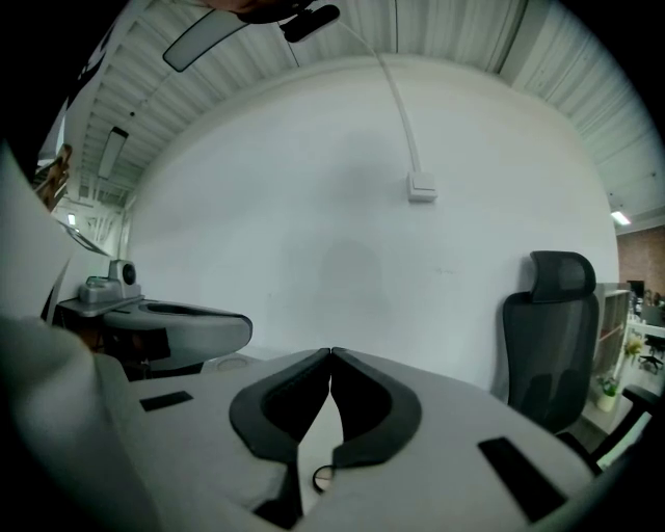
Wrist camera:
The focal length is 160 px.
In this photo, of the spot at x=232, y=184 and the spot at x=374, y=208, the one closer to the camera is the spot at x=374, y=208.
The camera is separated from the spot at x=466, y=307 by 412 mm.
The camera depth at the spot at x=381, y=259 is 478 mm.
From the lens, the spot at x=435, y=142 is about 453 mm away.
The camera sees the spot at x=362, y=208 at a depth of 500 mm.
